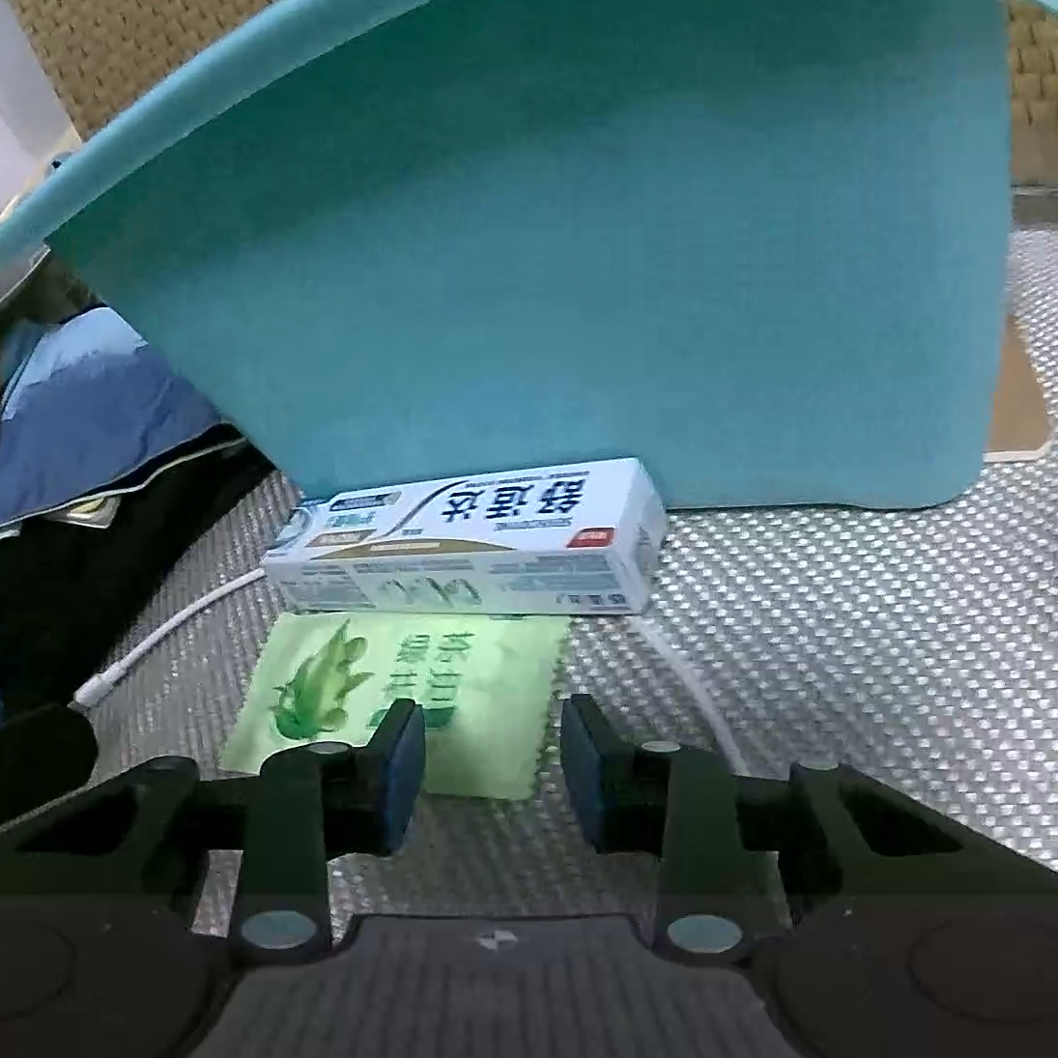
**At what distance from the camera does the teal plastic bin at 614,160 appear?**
Roughly 0.106 meters

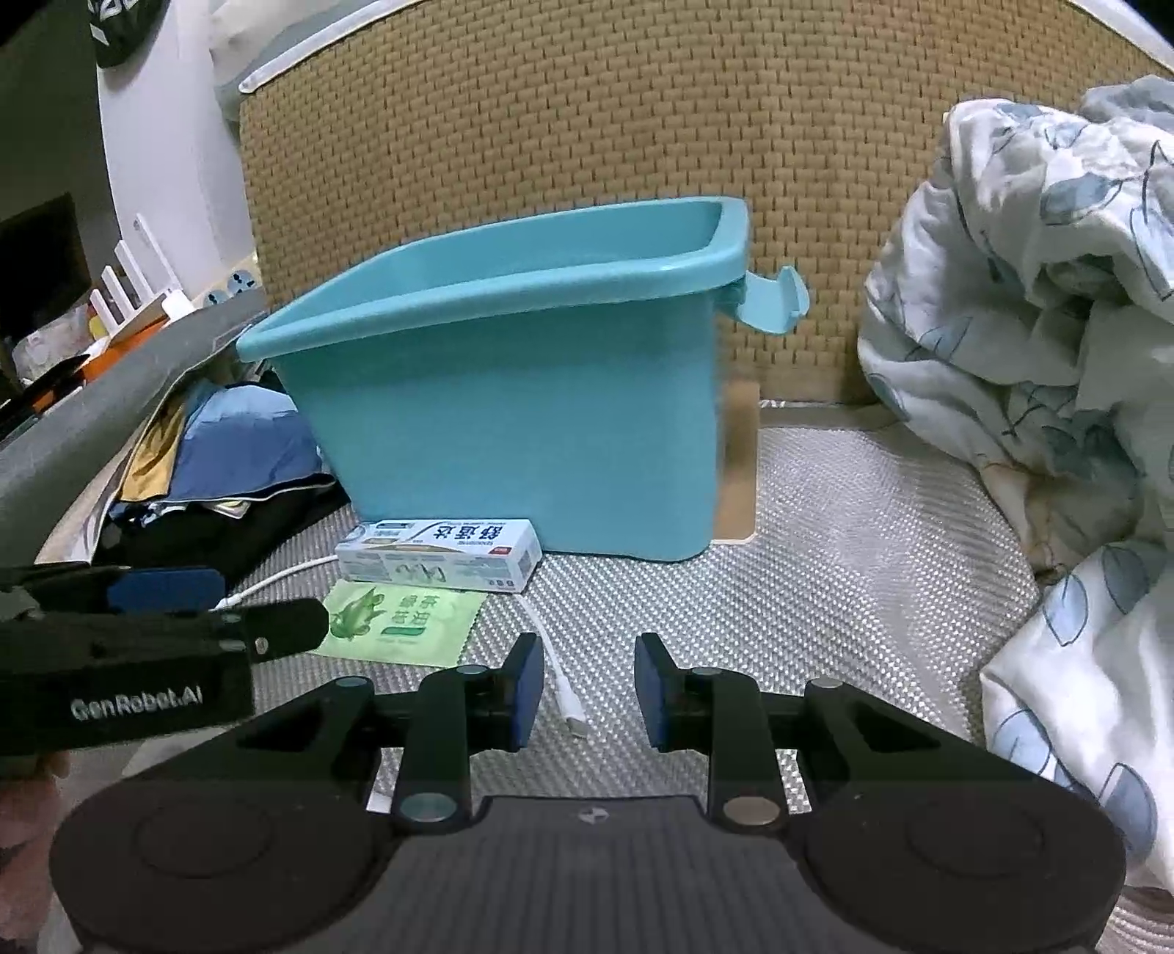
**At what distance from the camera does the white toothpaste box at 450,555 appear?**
Roughly 0.271 meters

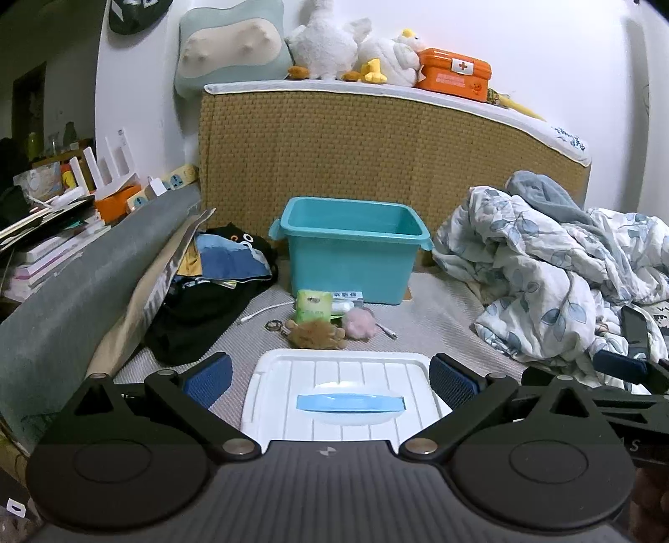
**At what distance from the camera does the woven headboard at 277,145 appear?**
Roughly 0.689 meters

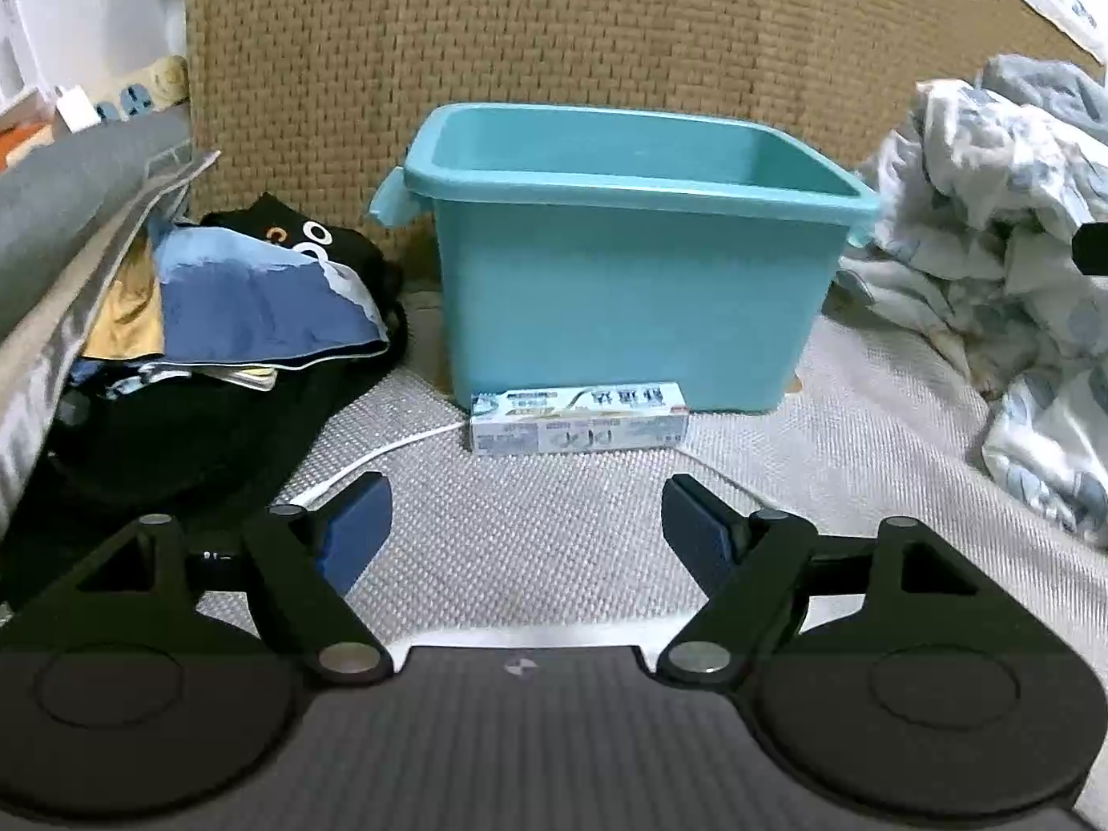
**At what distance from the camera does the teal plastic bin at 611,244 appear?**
Roughly 0.294 meters

